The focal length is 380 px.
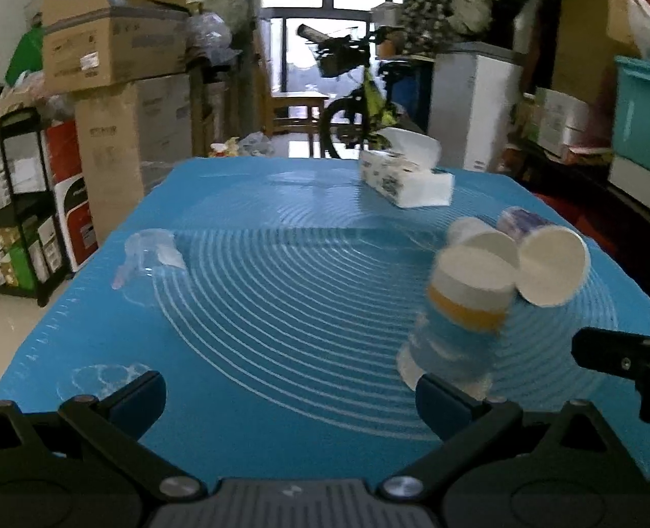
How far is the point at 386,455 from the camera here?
195 millimetres

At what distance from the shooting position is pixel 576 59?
36.60 inches

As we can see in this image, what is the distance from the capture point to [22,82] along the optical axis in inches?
35.29

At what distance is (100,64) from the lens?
0.784 m

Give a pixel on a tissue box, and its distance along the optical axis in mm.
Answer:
(404,181), 502 mm

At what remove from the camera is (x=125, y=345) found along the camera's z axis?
0.829ft

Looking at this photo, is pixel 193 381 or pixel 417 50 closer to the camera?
pixel 193 381

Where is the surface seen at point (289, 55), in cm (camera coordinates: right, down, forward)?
(-27.8, -182.4, 296.1)

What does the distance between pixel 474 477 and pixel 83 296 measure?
0.346 metres

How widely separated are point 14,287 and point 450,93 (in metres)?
2.060

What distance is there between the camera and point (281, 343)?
0.895 ft

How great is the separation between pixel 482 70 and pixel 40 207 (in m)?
1.767

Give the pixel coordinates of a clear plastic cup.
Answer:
[151,258]

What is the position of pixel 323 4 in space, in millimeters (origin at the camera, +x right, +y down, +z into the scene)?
(33, -2234, 2731)

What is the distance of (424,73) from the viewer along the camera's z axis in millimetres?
2060

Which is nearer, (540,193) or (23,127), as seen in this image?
(23,127)

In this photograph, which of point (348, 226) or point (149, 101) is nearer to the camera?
point (348, 226)

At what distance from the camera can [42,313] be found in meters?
0.931

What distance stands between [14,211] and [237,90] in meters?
1.578
